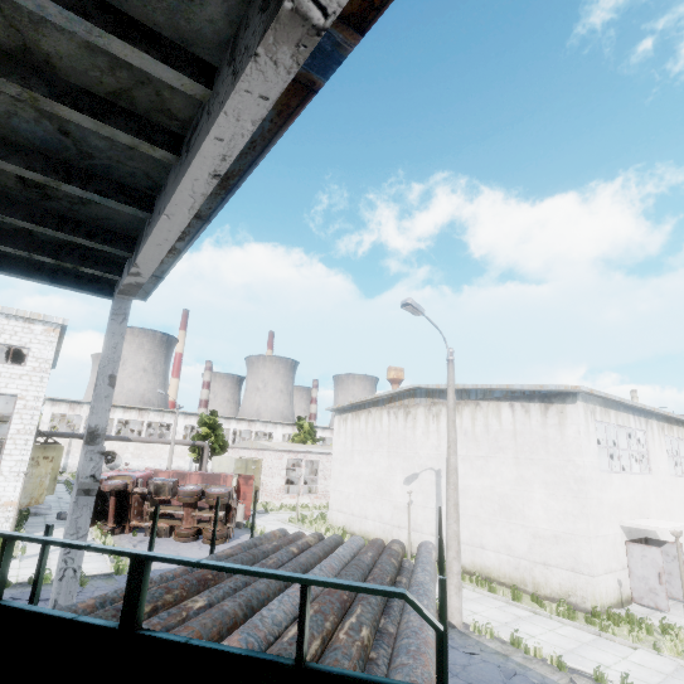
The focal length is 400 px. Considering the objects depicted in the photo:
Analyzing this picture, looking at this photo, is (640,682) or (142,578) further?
(640,682)

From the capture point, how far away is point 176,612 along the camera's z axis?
3.27m

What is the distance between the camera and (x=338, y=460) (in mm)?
27646

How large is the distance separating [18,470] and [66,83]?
2290 centimetres

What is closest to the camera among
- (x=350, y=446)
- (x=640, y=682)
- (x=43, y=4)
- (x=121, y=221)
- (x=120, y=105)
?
(x=43, y=4)

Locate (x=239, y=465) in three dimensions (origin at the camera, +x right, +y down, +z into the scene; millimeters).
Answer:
(-9743, 11785, 37787)

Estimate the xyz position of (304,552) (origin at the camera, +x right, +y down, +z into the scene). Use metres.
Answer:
(-0.56, 3.07, 5.80)

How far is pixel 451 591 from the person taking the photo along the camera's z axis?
41.7 ft

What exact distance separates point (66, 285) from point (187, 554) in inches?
618

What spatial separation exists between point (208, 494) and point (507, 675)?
1570 cm

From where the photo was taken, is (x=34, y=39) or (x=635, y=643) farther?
(x=635, y=643)

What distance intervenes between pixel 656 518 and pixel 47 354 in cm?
3158

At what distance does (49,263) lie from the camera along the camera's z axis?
23.7ft

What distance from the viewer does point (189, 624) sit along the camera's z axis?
292cm

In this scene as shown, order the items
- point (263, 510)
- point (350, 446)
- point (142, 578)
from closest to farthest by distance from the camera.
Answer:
point (142, 578) → point (350, 446) → point (263, 510)

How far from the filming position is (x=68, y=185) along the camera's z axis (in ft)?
16.0

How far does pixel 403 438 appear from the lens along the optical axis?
76.3 ft

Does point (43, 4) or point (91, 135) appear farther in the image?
point (91, 135)

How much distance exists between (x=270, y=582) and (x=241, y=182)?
4.48 meters

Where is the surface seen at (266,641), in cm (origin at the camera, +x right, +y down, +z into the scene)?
(-57, 226, 297)

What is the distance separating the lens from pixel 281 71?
2.88m

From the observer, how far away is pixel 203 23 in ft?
11.2

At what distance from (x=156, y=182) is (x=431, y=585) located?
6.01 metres
